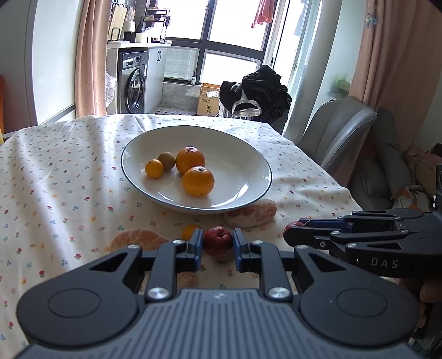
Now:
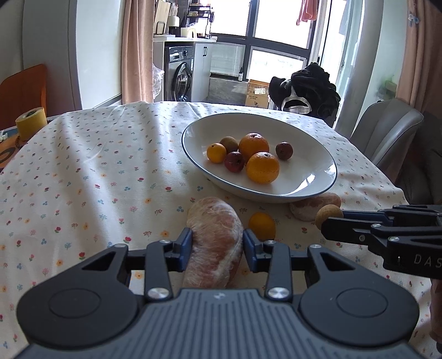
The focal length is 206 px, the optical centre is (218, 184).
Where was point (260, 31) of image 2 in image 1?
[215, 35]
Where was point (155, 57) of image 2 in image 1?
[109, 65]
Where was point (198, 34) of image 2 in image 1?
[153, 39]
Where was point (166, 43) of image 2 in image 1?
[120, 49]
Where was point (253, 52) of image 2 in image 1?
[207, 55]
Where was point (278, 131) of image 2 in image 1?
[217, 141]
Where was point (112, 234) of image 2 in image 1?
[65, 252]
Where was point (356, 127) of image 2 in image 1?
[308, 127]
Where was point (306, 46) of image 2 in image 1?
[260, 48]
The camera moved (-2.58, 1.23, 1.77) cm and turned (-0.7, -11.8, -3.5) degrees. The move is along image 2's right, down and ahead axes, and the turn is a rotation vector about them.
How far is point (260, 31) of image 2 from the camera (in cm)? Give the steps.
In image 1: (215, 35)
Lens distortion: too large to triangulate
Depth by eye ~ 206.6 cm
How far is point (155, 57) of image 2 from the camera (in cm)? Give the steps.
In image 1: (109, 65)
Lens distortion: too large to triangulate
Depth by eye ~ 128.0 cm
